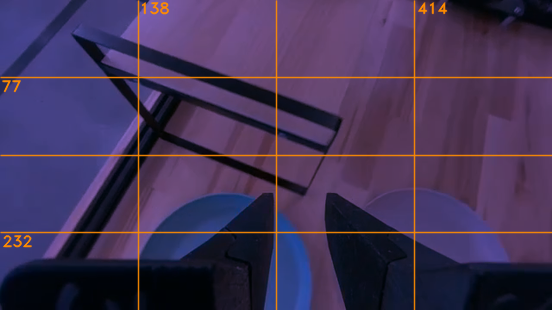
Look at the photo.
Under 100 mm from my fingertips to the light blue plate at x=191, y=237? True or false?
false
